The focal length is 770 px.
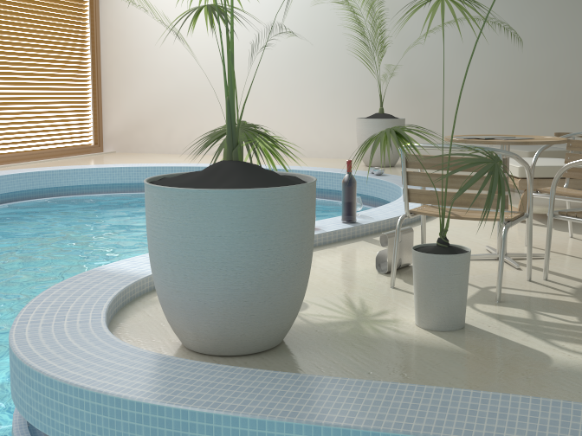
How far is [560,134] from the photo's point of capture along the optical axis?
8.17m

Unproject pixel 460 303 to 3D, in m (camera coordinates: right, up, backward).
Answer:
(0.70, -0.35, -3.16)

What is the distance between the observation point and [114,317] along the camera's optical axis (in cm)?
341

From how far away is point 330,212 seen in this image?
799cm

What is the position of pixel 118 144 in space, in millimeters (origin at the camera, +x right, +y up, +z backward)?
(-2812, 1198, -12612)

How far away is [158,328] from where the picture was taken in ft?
10.7

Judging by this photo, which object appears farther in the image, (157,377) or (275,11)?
(275,11)

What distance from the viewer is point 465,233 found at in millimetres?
5360

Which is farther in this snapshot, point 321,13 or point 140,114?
point 140,114

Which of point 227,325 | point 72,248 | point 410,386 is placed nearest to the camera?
point 410,386

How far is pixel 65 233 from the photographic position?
6.87 m

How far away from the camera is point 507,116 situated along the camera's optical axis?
414 inches

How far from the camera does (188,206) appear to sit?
269 centimetres

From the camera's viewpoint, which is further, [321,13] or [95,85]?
[95,85]

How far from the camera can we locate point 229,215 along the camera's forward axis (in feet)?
8.77

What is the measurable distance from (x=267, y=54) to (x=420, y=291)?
8.85m

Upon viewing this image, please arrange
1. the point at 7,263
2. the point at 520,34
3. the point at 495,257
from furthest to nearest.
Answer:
the point at 520,34
the point at 7,263
the point at 495,257

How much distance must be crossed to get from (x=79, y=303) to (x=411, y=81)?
832 centimetres

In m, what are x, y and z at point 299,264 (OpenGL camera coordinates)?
(0.03, -0.17, -2.85)

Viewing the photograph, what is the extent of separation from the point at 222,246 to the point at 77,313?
0.85 meters

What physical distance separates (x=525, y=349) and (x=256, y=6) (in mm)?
9415

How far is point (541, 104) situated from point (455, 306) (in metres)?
7.95

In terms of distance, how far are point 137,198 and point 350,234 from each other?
450cm
